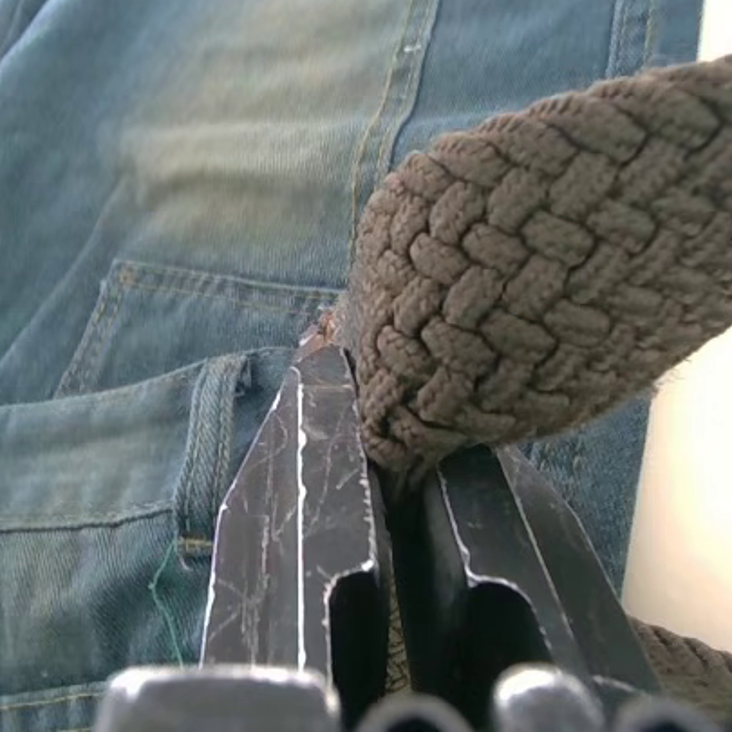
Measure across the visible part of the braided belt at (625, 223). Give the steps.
Actual size ≈ 2.8 cm
Edge pixels: (584, 89), (669, 367)
Apparent size = √((669 − 584)² + (367 − 89)²) = 291 px
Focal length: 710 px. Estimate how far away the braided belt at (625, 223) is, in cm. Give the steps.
Distance = focal length × actual size / apparent size = 710 × 2.8 / 291 = 6.8 cm
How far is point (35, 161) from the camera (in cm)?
27.8
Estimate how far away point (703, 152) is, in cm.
6.2
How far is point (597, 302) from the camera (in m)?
0.064
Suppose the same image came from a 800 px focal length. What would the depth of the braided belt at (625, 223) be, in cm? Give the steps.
Distance = focal length × actual size / apparent size = 800 × 2.8 / 291 = 7.7 cm
